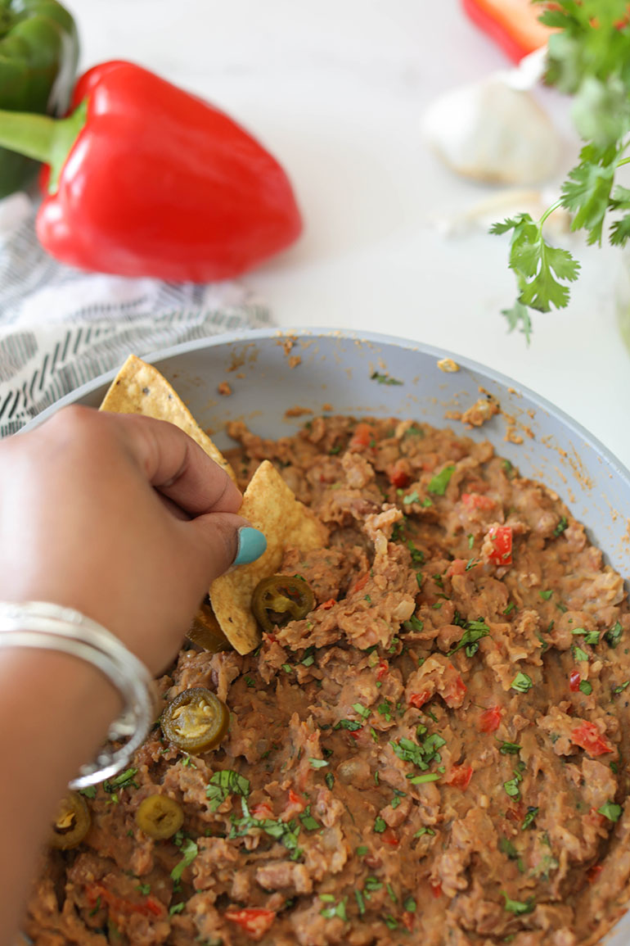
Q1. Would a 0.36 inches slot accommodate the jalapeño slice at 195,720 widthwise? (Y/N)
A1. N.

